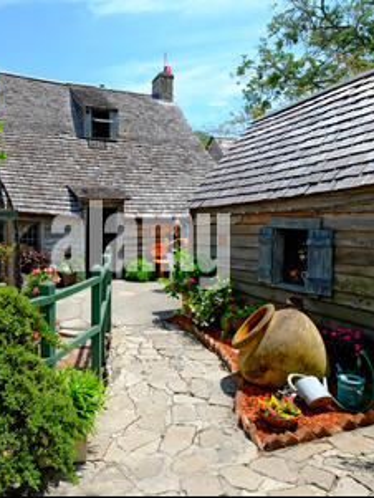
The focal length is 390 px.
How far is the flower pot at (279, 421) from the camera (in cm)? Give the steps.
Opposite edges: (260, 418), (298, 423)
True size ≈ 38.7 cm
Apparent size = √((298 − 260)² + (423 − 418)²) = 38 px
Distance from the camera = focal length × true size ÷ apparent size = 390 × 38.7 ÷ 38 = 397.2 cm
